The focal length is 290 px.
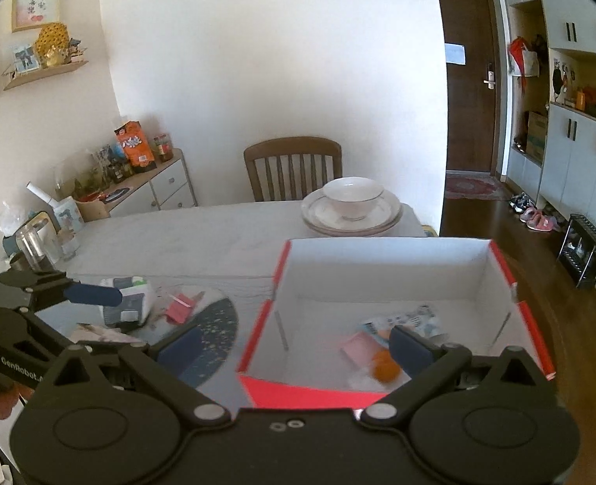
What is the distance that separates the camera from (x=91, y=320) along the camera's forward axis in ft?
1.482

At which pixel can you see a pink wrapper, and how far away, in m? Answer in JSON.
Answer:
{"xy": [179, 309], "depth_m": 0.433}

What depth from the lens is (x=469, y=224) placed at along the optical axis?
1.915m

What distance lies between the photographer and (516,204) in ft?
6.426

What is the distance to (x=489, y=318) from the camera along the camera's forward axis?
313mm

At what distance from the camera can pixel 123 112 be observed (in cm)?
128.5

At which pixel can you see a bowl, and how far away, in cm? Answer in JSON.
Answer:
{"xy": [351, 204], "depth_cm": 51.2}

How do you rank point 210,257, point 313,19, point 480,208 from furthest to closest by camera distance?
point 480,208
point 313,19
point 210,257

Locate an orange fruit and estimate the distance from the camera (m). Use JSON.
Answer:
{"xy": [385, 370], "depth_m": 0.285}

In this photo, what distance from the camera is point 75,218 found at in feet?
2.767

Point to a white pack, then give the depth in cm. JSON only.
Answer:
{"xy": [130, 301], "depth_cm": 41.8}

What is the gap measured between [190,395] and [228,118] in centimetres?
139.0

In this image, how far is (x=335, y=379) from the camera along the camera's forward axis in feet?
1.026

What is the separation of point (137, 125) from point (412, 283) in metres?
1.286

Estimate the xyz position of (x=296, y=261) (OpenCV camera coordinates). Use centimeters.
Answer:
(-0.2, 2.5, 39.8)

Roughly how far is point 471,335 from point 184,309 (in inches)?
17.00

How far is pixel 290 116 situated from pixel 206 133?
0.426 m

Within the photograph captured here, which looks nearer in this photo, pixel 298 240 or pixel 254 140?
pixel 298 240

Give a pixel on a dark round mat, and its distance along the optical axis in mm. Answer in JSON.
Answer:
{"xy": [212, 337], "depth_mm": 398}

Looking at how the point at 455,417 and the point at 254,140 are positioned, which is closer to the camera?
the point at 455,417

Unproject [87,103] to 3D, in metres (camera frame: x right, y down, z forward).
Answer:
(-1.033, -0.709, 1.038)

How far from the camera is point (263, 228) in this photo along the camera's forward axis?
0.642m

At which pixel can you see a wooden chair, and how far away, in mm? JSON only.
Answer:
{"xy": [293, 164], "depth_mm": 1312}
